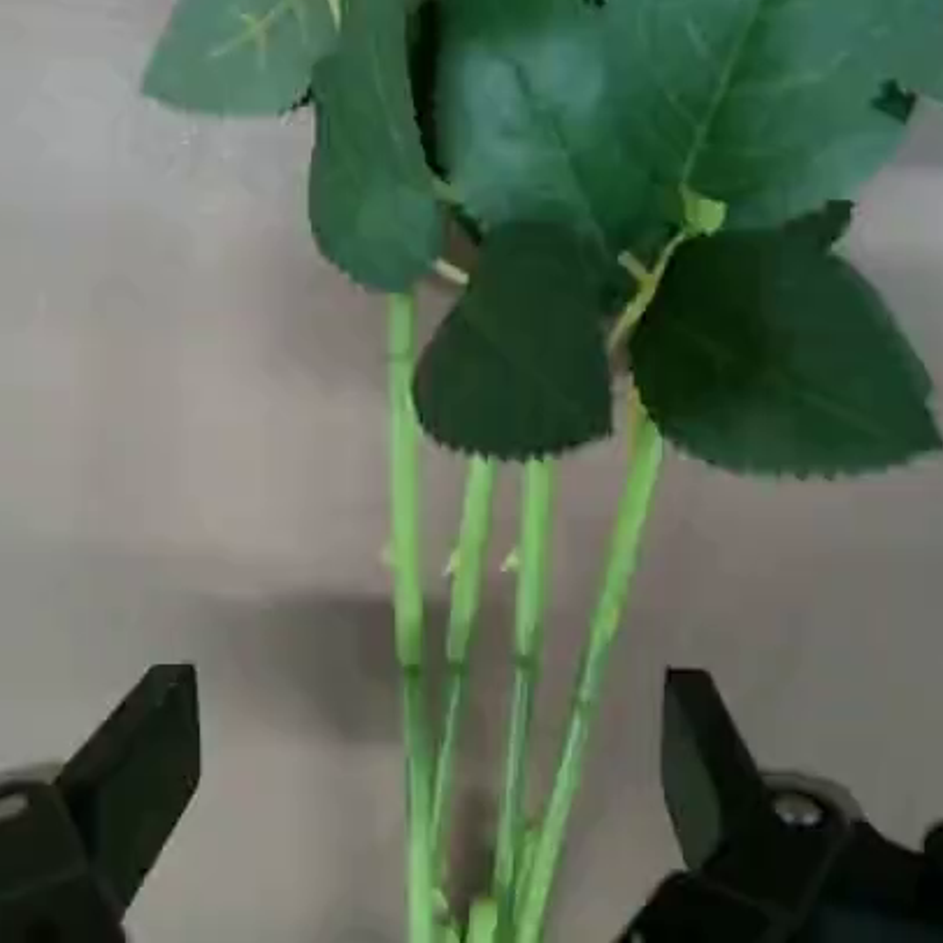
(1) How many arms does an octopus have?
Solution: An octopus has eight arms.
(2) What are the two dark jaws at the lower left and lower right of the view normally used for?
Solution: They are gripper jaws, normally used for grasping and holding objects.
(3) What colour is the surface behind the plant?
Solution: The surface behind the plant is a plain greyish colour.
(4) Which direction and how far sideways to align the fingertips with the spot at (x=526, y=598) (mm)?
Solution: Should be 17 millimeters right.
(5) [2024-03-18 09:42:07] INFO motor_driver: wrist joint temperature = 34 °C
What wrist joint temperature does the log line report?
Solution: The log line reports a wrist joint temperature of 34 °C.
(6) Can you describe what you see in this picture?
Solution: Several long green stems with dark, jagged-edged leaves at the top stand out against a plain greyish surface, with two dark gripper jaws at the lower corners.
